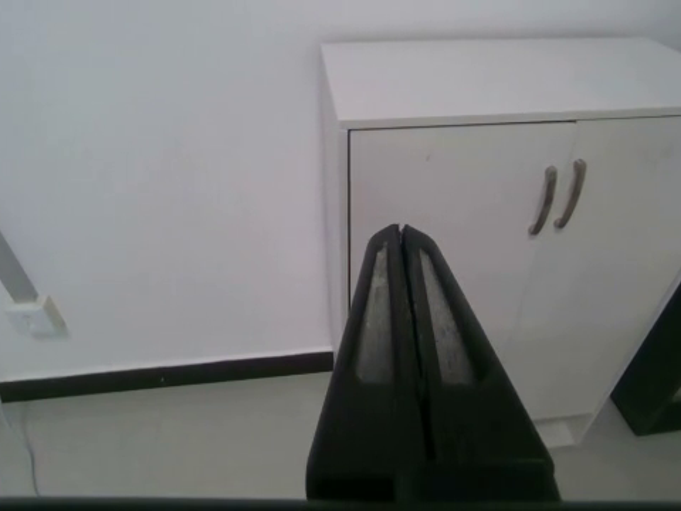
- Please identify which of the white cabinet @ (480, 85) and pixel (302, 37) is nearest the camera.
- The white cabinet @ (480, 85)
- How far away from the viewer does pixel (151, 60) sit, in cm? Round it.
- 68 centimeters
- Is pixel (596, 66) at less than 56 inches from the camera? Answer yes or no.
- Yes
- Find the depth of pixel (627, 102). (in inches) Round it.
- 19 inches
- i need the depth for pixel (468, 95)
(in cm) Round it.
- 49 centimeters
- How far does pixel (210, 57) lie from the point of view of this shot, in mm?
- 685 millimeters
